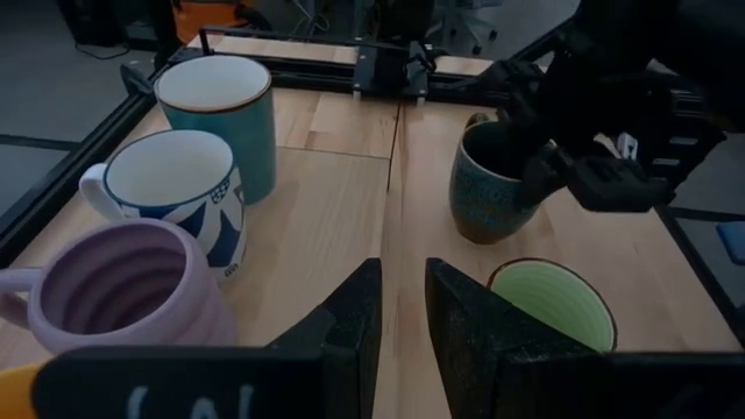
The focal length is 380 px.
What is the pale teal mug at x=533, y=283's position relative to the fingertips, in the tool frame? Answer in cm. 11.4 centimeters right, 9.7 centimeters down and 16.3 centimeters forward.
What is the lavender mug at x=125, y=291's position relative to the fingertips, in the tool frame? Answer in cm. 17.0 centimeters left, 7.3 centimeters down and 11.0 centimeters forward.
Given the gripper's current pointing direction, how far ahead of the fingertips is the white patterned mug at x=169, y=179? Answer in cm. Approx. 14.1 centimeters.
distance left right from fingers to the white patterned mug at x=169, y=179? Answer in cm. Probably 14.6 centimeters left.
